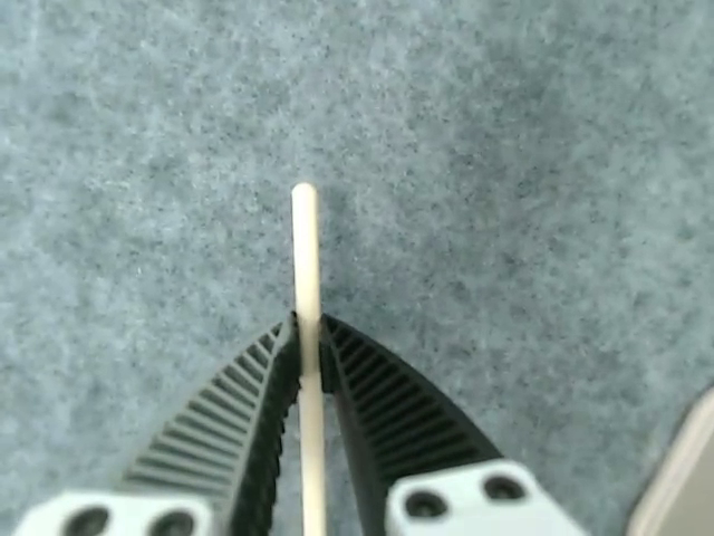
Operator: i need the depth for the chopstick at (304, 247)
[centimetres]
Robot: ~12.5 cm
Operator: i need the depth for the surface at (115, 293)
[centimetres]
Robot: ~13.4 cm
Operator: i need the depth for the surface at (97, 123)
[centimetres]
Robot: ~12.9 cm
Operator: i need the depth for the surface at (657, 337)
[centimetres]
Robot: ~15.7 cm
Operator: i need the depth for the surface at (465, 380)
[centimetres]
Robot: ~14.9 cm
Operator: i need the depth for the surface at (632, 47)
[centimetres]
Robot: ~14.3 cm
